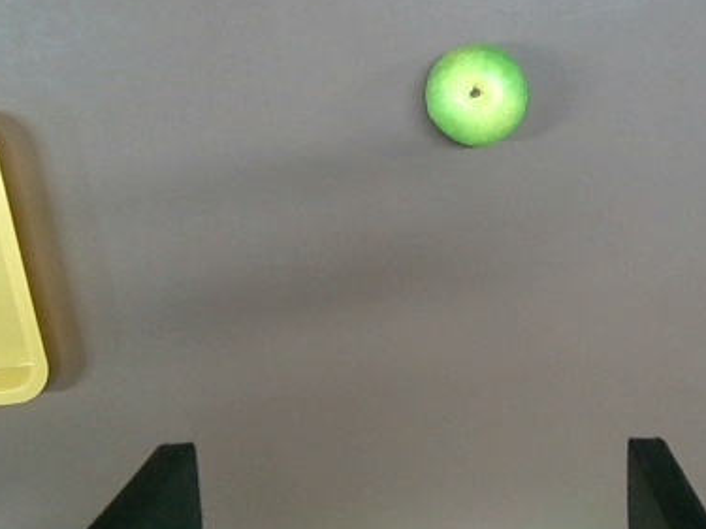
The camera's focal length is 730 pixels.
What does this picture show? It shows a green apple-like fruit and part of a yellow tray on a grey surface, with two dark gripper fingers at the bottom.
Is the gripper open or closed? The gripper is open.
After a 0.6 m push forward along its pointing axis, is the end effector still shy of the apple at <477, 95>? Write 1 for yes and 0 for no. 0
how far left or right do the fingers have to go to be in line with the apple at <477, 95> Right by 0.026 m
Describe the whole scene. A round green fruit that looks like an apple sits on a plain grey surface near the top right. Part of a yellow tray or dish shows at the left edge. Two dark gripper fingers reach in from the bottom of the view.
